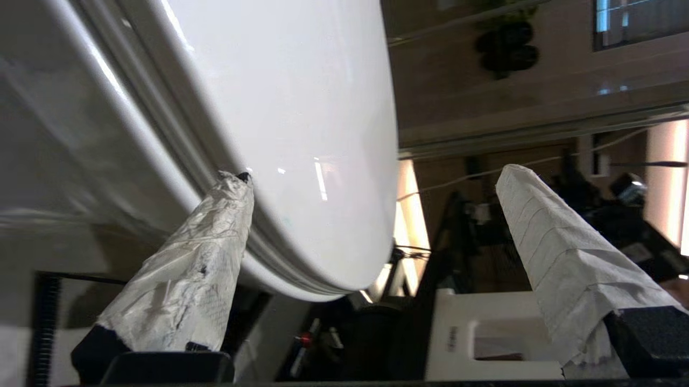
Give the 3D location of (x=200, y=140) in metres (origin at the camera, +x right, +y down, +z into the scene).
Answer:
(-0.071, -0.030, 0.175)

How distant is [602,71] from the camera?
1284 millimetres

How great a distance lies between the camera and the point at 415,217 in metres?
1.374

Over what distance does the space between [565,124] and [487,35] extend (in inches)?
22.58

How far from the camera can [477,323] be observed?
45.1 centimetres

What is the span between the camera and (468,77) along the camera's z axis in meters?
1.472

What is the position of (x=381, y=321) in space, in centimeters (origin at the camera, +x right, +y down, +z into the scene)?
(6.3, 19.9, 56.3)

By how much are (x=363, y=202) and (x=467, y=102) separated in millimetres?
1333

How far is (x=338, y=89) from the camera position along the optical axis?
31.8 cm

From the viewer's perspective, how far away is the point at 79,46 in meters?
0.150

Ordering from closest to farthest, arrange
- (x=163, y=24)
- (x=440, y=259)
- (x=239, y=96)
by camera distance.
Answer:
(x=163, y=24)
(x=239, y=96)
(x=440, y=259)

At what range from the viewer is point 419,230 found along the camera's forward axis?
1.388 m

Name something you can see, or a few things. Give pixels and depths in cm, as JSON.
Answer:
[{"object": "closed lid", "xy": [302, 135], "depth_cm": 25.3}]

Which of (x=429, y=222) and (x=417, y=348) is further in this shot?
(x=429, y=222)

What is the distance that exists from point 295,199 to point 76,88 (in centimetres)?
13.1

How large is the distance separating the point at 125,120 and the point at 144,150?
16 millimetres

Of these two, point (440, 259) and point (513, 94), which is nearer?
point (440, 259)

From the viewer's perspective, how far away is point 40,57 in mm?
163
